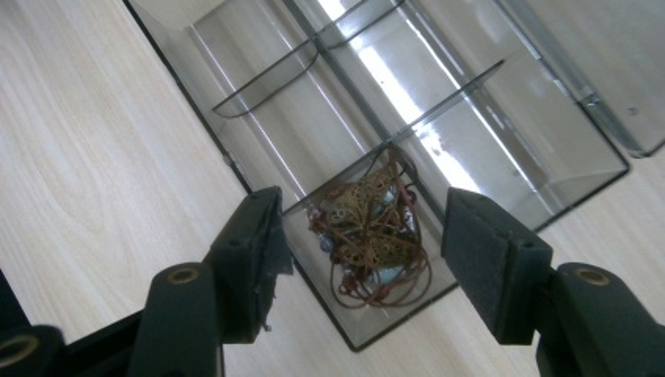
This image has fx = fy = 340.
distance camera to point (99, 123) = 0.192 meters.
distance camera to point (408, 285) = 0.164 meters.
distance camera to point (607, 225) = 0.165 meters.
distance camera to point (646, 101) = 0.164 meters.
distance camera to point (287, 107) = 0.182 meters.
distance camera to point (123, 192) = 0.189 meters.
